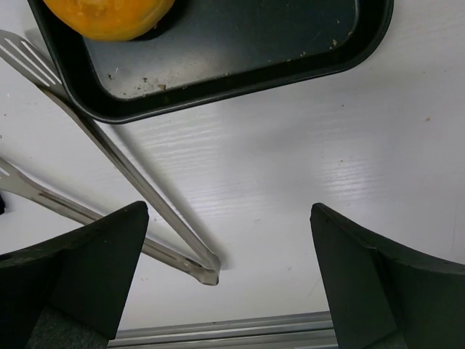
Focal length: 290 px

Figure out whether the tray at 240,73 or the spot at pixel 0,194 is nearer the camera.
the tray at 240,73

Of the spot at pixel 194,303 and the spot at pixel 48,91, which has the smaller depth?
the spot at pixel 48,91

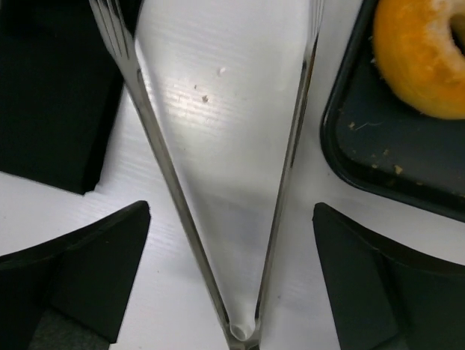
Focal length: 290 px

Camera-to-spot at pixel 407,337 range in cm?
~6.8 cm

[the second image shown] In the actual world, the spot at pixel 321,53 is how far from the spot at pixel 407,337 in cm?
~17.2 cm

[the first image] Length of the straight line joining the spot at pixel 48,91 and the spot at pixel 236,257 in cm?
~22.3 cm

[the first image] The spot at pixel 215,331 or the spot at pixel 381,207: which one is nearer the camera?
the spot at pixel 381,207

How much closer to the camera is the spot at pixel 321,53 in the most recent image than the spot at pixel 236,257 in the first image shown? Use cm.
9.3 cm

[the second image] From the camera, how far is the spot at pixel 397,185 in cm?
~19.5 cm

